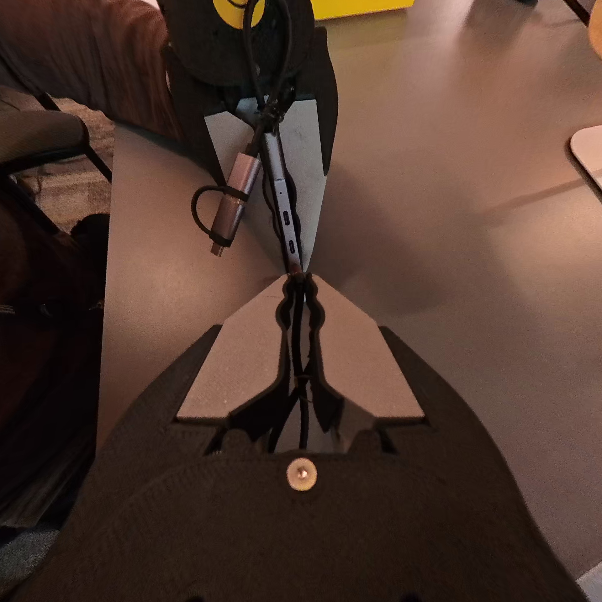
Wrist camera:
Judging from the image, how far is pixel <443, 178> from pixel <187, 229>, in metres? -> approx. 0.244 m
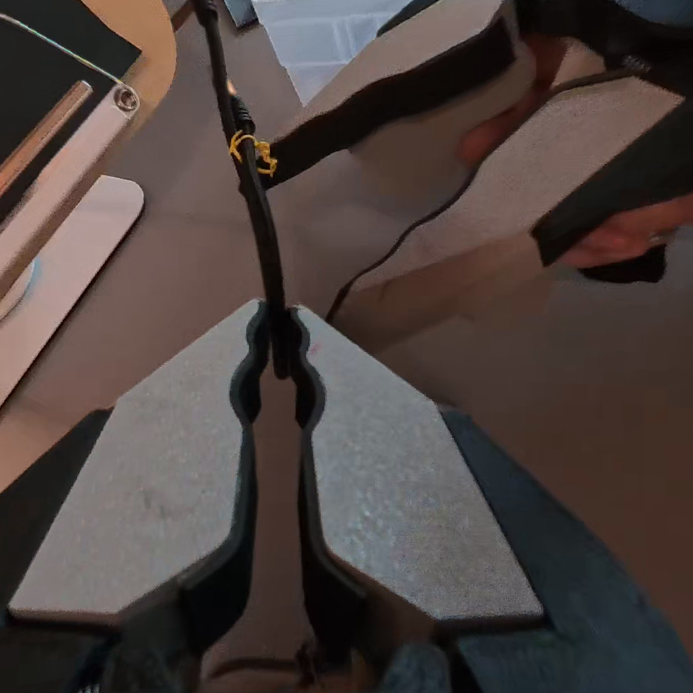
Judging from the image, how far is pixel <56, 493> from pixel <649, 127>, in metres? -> approx. 0.136 m
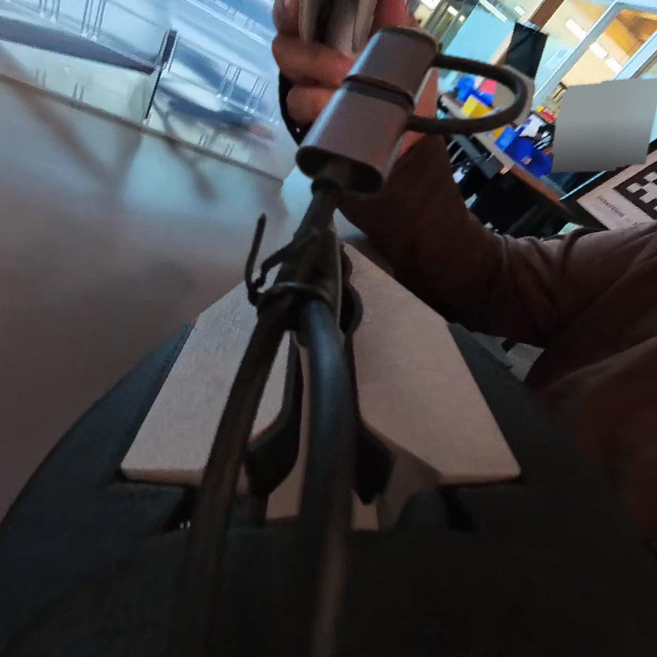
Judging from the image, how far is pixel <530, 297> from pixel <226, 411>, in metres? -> approx. 0.393 m
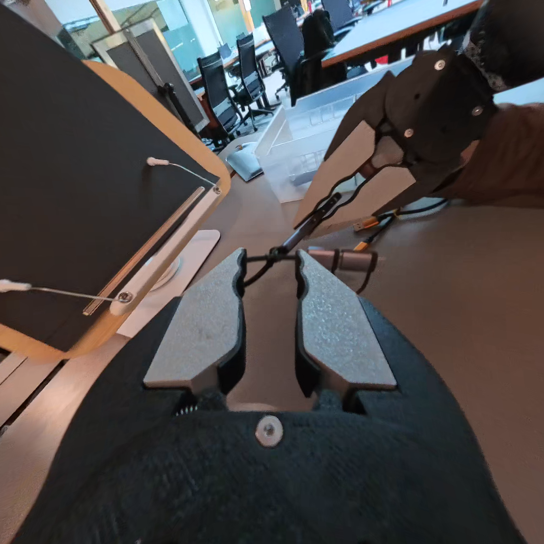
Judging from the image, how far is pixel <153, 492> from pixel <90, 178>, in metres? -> approx. 0.320 m
